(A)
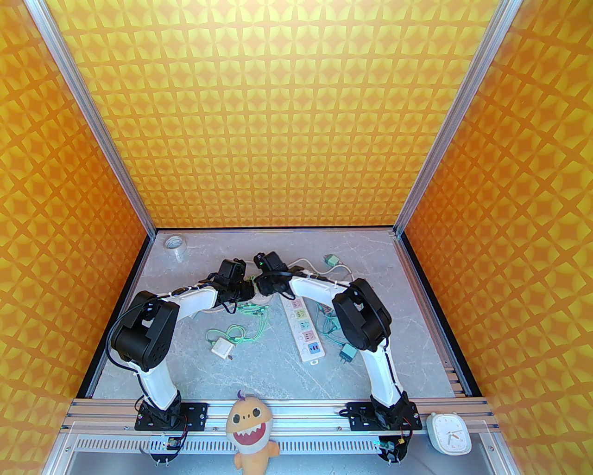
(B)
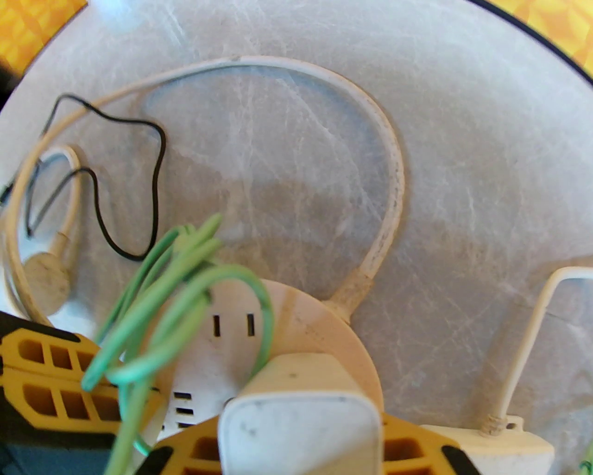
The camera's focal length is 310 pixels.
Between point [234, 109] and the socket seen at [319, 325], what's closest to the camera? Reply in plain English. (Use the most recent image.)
Between point [234, 109] and the socket seen at [319, 325], the one that comes first in depth is the socket seen at [319, 325].

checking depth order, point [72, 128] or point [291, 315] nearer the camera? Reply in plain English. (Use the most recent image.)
Between point [72, 128] and point [291, 315], the one closer to the camera is point [291, 315].

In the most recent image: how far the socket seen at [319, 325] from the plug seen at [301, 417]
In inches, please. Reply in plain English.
The vector from the socket seen at [319, 325] to the plug seen at [301, 417] has a length of 2.2 inches.

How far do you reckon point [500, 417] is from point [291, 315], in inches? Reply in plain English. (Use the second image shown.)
The distance of point [500, 417] from point [291, 315] is about 4.6 inches.

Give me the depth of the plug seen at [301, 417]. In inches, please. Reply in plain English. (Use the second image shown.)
From the lens, the plug seen at [301, 417] is about 2.0 inches away.

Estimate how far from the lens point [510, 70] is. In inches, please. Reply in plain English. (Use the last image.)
The distance between the camera and point [510, 70] comes out to 6.2 inches.

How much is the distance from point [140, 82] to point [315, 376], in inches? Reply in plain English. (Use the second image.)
The distance of point [140, 82] from point [315, 376] is about 8.9 inches.

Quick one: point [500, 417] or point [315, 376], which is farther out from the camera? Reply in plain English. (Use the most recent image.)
Between point [500, 417] and point [315, 376], the one that lies farther from the camera is point [500, 417].

